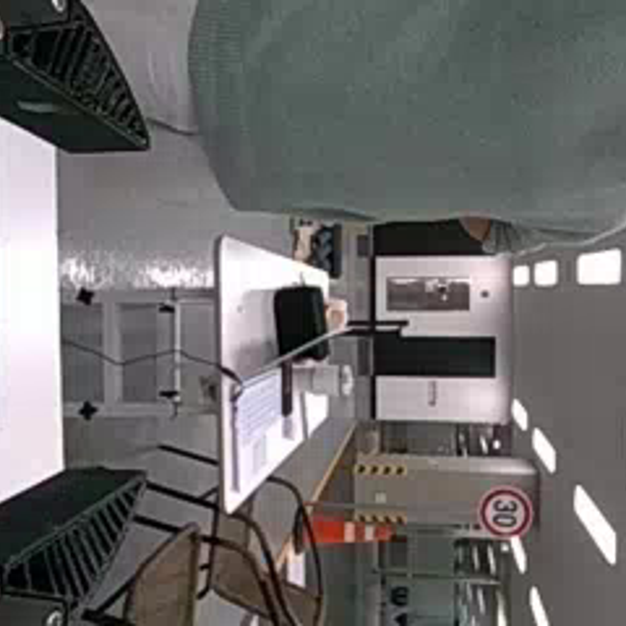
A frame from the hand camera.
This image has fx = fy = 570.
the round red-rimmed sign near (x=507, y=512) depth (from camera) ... 4.8 m.
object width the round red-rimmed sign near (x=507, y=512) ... 0.4 m.
